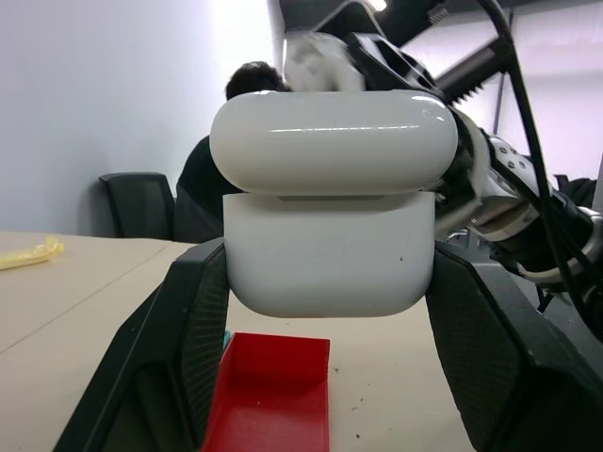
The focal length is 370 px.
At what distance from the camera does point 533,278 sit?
296mm

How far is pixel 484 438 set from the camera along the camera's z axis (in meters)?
0.066

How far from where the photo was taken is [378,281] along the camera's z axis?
8.4 cm

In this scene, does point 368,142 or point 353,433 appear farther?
point 353,433

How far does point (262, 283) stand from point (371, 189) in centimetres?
3.3

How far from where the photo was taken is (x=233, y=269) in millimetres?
89

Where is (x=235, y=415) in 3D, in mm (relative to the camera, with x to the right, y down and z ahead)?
(-44, 125, 245)

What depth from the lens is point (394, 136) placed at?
73mm

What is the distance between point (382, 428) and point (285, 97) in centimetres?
23.9

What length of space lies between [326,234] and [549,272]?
277mm

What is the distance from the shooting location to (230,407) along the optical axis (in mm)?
252

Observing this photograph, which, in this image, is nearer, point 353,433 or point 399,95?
point 399,95

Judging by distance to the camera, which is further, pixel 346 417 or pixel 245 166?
pixel 346 417

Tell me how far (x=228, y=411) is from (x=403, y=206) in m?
0.221

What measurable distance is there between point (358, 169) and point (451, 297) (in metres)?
0.034

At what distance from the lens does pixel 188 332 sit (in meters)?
0.064

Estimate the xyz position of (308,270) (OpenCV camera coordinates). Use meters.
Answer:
(0.002, 0.010, 0.085)

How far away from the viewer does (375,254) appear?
8.4cm

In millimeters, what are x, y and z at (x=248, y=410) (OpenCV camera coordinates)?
(-36, 124, 251)

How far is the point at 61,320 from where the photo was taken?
1.257 ft

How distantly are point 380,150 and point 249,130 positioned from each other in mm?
26
